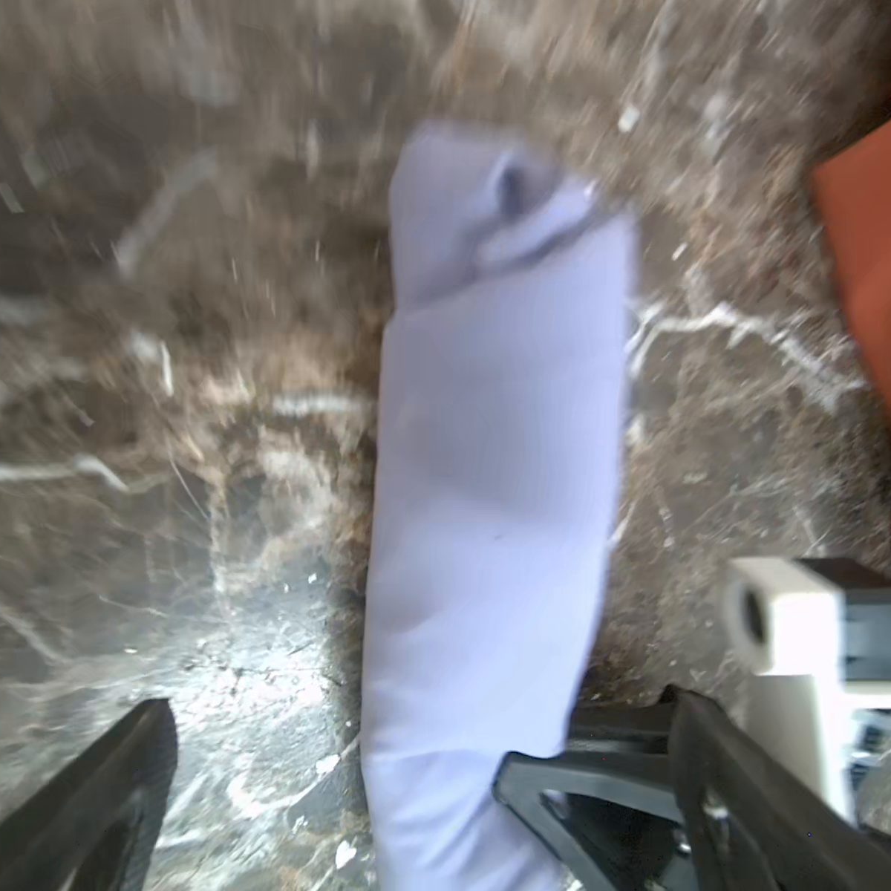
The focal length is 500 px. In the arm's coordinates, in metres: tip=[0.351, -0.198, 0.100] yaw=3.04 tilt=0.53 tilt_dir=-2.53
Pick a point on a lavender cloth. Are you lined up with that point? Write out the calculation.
Lavender cloth: pixel (515, 264)
Where the gripper would land: (318, 563)
Offset right in the picture ≈ 0.038 m
Offset up in the picture ≈ 0.088 m
Picture right, in the arm's axes = (cos(yaw), sin(yaw)) = (cos(3.04), sin(3.04)) = (-0.995, 0.101)
Picture up, in the arm's axes = (-sin(yaw), cos(yaw)) = (-0.101, -0.995)
Move = offset right * picture right + offset up * picture up = 0.038 * (-0.995, 0.101) + 0.088 * (-0.101, -0.995) = (-0.047, -0.084) m
New position = tip + move = (0.351, -0.198) + (-0.047, -0.084) = (0.304, -0.282) m
Length of the move = sqrt((-0.047)^2 + (-0.084)^2) = 0.096 m
Lined up (within 0.02 m)? 0.096 >= 0.02, so no
